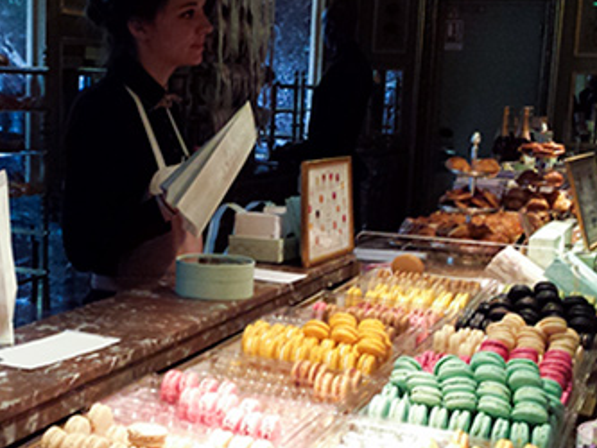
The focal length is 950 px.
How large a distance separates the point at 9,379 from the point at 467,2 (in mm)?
10803

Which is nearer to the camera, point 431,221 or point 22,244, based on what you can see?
point 431,221

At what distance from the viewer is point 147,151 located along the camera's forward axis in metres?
3.09

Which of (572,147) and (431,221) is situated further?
(572,147)

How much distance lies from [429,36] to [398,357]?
9911mm

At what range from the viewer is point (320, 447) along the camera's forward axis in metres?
1.84

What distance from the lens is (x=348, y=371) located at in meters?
2.20

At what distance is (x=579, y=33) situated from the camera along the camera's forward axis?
37.3 feet

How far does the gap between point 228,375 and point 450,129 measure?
33.6 ft

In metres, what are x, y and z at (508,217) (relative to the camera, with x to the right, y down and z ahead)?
(1.00, -0.03, 4.69)

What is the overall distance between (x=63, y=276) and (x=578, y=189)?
16.0ft

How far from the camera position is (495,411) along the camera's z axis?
79.7 inches

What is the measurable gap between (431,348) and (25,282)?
481 cm

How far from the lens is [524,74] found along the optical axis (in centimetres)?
1183

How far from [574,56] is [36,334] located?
10.2 meters

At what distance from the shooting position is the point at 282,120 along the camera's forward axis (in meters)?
11.8

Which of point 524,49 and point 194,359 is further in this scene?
point 524,49

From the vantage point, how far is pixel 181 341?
231cm

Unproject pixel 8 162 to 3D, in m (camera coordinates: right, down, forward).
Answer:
(-2.35, -0.50, 7.54)

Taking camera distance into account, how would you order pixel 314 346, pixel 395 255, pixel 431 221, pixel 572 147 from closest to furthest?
pixel 314 346, pixel 395 255, pixel 431 221, pixel 572 147

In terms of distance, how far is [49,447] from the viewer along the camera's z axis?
1.66m

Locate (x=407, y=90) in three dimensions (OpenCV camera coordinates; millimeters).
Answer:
(1320, -1624, 11881)

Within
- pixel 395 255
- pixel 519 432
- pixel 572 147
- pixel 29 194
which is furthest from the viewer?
pixel 572 147
